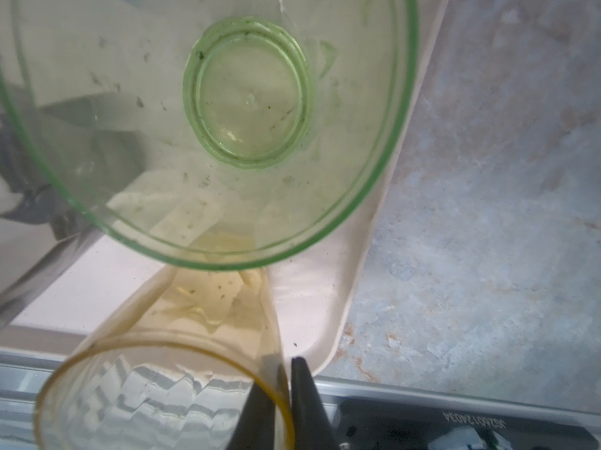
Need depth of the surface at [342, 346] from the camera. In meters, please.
0.174 m
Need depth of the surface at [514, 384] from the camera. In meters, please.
0.196 m
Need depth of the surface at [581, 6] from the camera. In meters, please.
0.119 m
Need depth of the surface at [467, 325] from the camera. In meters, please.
0.175 m
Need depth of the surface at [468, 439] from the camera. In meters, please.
0.192 m
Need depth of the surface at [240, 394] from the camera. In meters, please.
0.075 m
